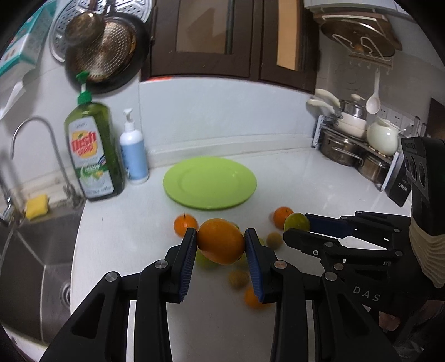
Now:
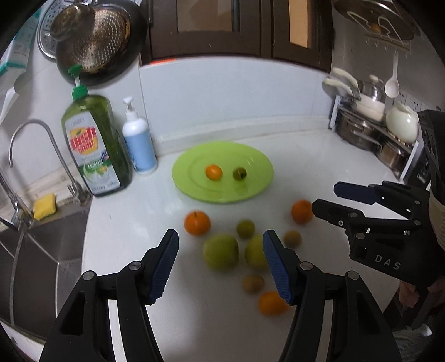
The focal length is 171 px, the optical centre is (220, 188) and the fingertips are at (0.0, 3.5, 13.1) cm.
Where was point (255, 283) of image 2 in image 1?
[241, 279]
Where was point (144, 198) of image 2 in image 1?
[135, 203]
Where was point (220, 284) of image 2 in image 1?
[207, 281]
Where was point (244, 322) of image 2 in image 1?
[231, 315]
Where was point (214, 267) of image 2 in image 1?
[200, 265]
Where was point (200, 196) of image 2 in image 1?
[189, 203]
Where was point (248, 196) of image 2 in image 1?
[233, 204]
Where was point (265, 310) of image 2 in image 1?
[251, 303]
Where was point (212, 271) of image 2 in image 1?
[199, 268]
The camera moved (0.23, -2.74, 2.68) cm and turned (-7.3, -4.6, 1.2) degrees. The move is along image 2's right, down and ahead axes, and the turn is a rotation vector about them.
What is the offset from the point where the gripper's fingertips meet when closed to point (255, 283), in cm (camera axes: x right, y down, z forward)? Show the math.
Match in image 1: (241, 279)
Lens distortion: too large to triangulate
Estimated depth ≈ 18.5 cm
Right of the camera ≈ 4.3 cm
Down from the camera ≈ 11.7 cm
Offset = (right, down, depth) − fingertips = (4.3, 11.7, 18.5) − (0.0, 3.5, 13.1) = (4.3, 8.2, 5.4) cm
Between the fingers? no
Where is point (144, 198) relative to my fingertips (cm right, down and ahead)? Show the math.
Match in image 1: (135, 203)
Lens distortion: too large to triangulate
Estimated depth ≈ 33.1 cm
Right of the camera ≈ -15.9 cm
Down from the camera ≈ 1.9 cm
Offset = (right, down, depth) − fingertips = (-15.9, 1.9, 33.1) − (0.0, 3.5, 13.1) = (-15.9, -1.6, 20.0) cm
Between the fingers? no
